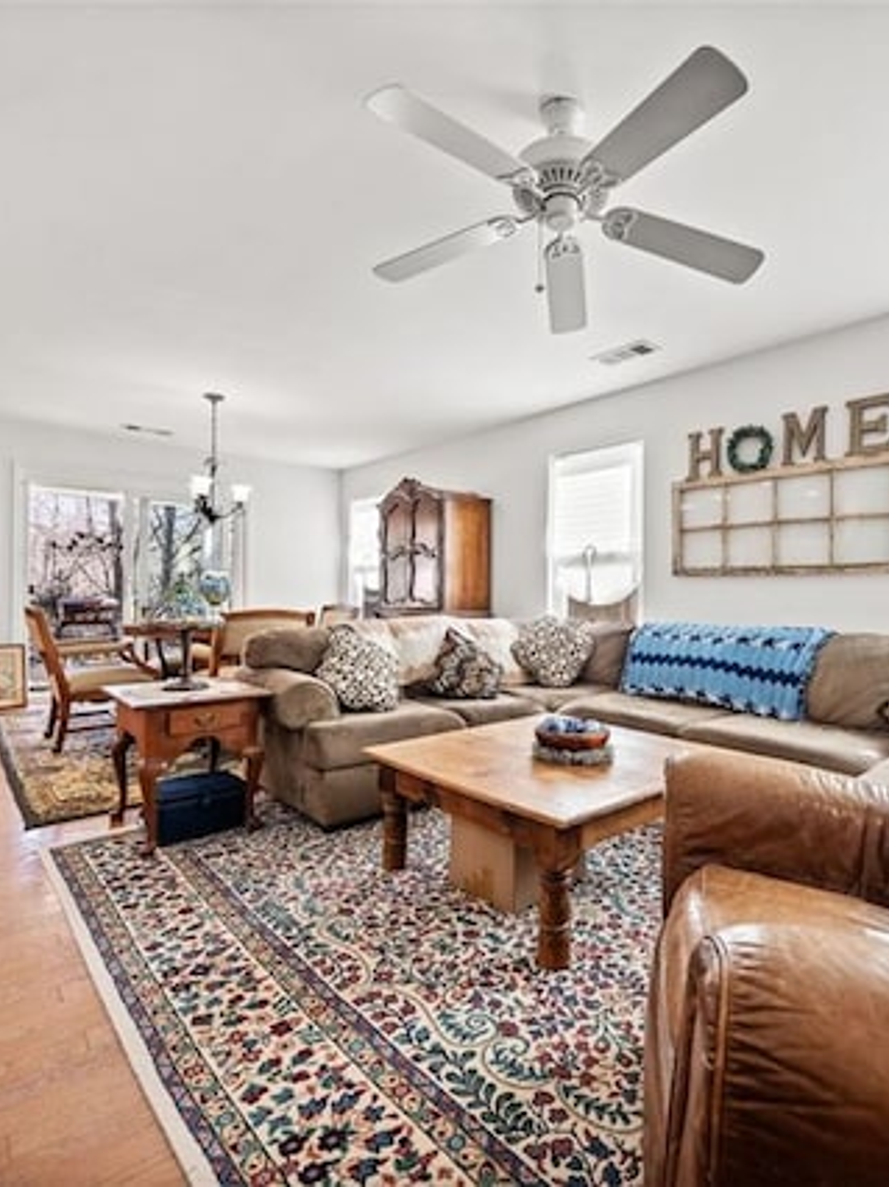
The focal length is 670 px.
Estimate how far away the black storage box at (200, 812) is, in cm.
277.9
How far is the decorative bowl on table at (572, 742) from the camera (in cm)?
228.3
